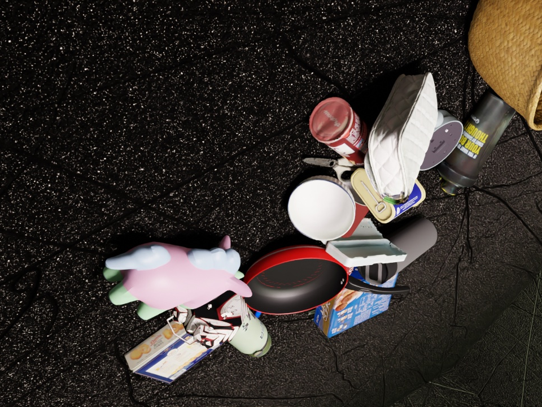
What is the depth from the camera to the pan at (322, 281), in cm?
105.3
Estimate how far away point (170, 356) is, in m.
0.99
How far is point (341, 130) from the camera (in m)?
0.78
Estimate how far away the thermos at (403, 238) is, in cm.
120.2
